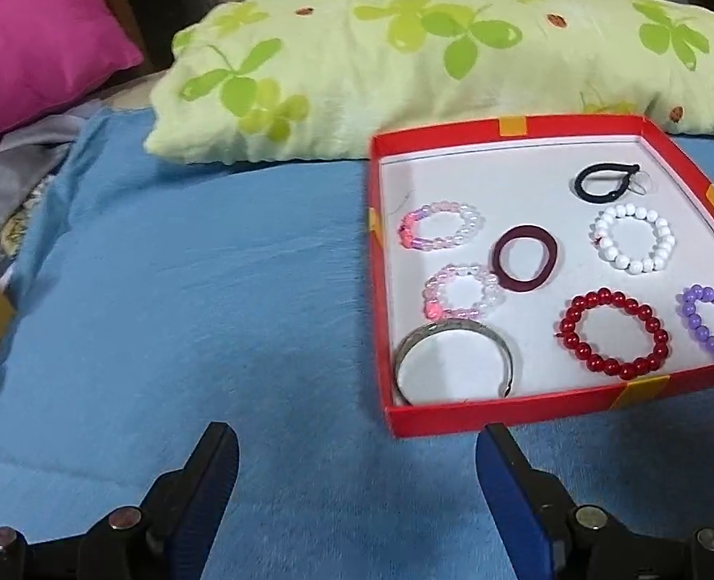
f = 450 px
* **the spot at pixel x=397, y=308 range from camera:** 10 in.
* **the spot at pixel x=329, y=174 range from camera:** 16 in.
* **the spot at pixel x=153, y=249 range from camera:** 15 in.
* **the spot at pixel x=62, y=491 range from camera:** 9 in.
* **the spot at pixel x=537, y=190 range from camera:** 13 in.
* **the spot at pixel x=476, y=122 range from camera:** 14 in.
